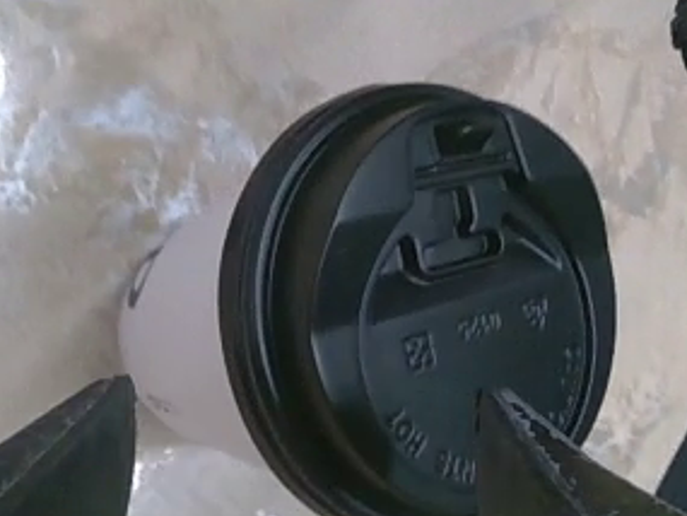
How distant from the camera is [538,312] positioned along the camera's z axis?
0.188 metres

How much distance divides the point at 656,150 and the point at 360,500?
0.895 ft

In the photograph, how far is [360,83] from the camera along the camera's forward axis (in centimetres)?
31.8

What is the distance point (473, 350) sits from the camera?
0.177 metres

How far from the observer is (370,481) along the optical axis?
0.533ft

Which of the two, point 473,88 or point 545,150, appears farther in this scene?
point 473,88

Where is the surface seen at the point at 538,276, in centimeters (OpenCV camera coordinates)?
(3.9, 0.4, 18.9)

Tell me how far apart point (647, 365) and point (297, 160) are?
0.815 ft

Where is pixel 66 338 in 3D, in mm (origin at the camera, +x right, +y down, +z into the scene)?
(-76, 22, 259)

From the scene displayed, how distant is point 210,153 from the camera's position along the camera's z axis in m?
0.288

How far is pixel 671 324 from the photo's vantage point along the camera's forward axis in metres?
0.382

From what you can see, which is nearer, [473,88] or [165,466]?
[165,466]

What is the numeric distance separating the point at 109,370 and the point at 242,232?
4.57 inches

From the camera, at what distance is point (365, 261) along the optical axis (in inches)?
6.41

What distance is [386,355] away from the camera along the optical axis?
165mm

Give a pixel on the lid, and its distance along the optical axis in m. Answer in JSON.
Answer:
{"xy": [423, 314], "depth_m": 0.172}

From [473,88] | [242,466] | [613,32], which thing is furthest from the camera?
[613,32]

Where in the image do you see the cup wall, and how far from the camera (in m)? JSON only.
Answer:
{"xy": [174, 360], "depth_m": 0.217}
